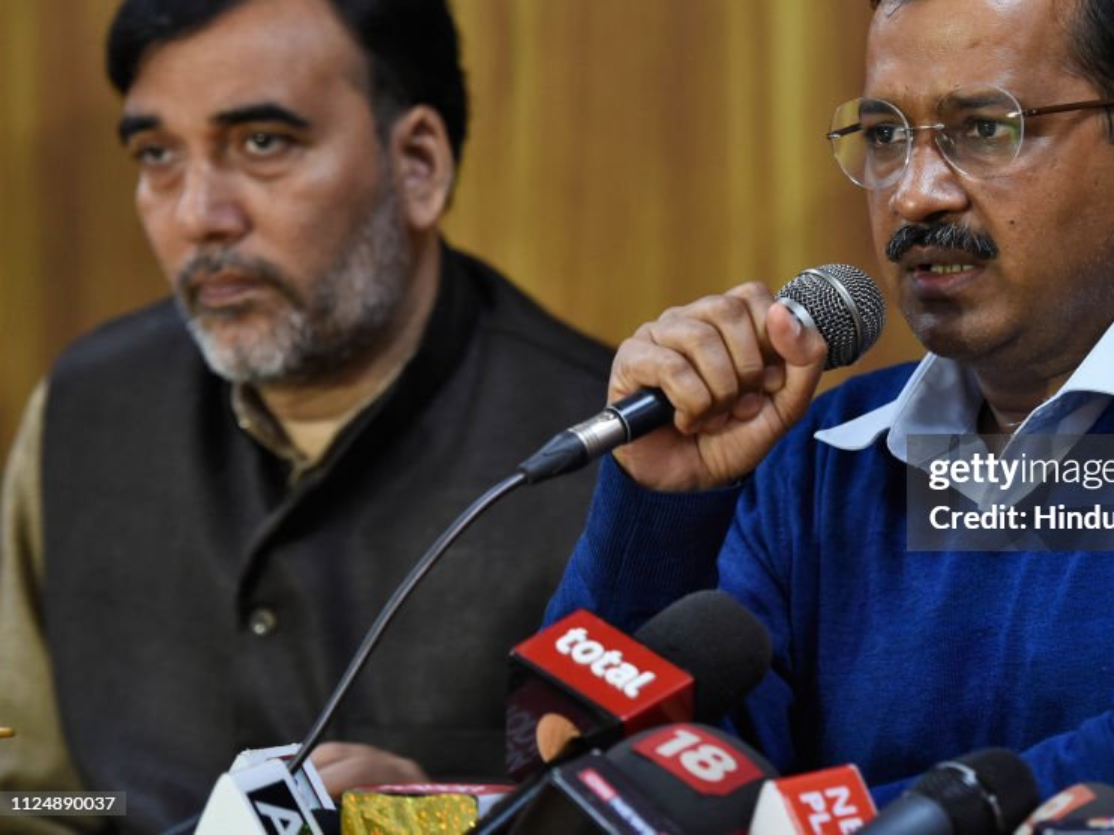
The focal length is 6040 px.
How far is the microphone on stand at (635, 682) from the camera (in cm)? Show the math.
Edges: (507, 708), (767, 633)
True span ≈ 11.0 cm
Apparent span = sqrt((767 - 507)^2 + (708 - 633)^2) = 271 px
Distance from the camera = focal length * true span / apparent span = 6040 * 11.0 / 271 = 245.2 cm
